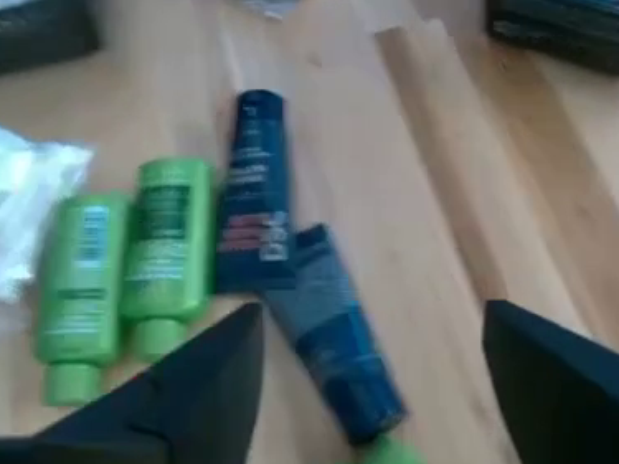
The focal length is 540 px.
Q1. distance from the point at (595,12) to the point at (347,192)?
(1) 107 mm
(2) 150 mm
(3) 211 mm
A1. (2) 150 mm

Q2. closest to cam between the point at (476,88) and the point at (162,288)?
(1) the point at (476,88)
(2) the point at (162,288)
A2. (2) the point at (162,288)

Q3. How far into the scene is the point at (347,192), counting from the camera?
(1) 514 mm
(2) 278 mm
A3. (2) 278 mm

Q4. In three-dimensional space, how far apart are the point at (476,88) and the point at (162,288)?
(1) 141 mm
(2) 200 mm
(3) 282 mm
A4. (2) 200 mm

